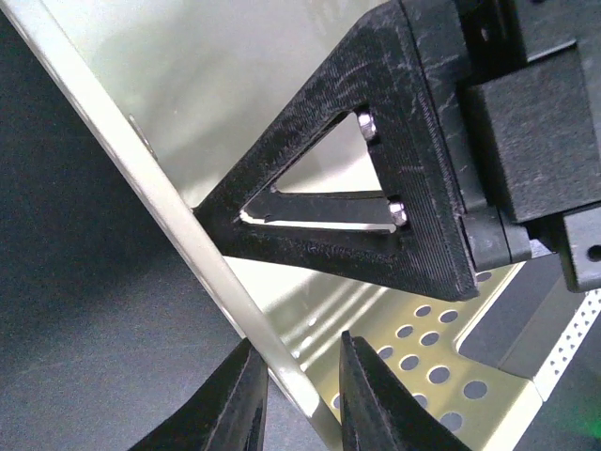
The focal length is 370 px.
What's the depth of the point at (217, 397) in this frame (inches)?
Depth: 2.4 inches.
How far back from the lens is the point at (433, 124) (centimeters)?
Roughly 7.1 centimeters.
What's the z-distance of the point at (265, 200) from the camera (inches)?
The camera is 5.5 inches from the point at (265, 200).
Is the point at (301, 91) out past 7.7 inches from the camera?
no
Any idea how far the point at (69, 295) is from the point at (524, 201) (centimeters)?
That's roughly 14.7 centimeters.
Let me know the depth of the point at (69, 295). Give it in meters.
It's roughly 0.134 meters from the lens.
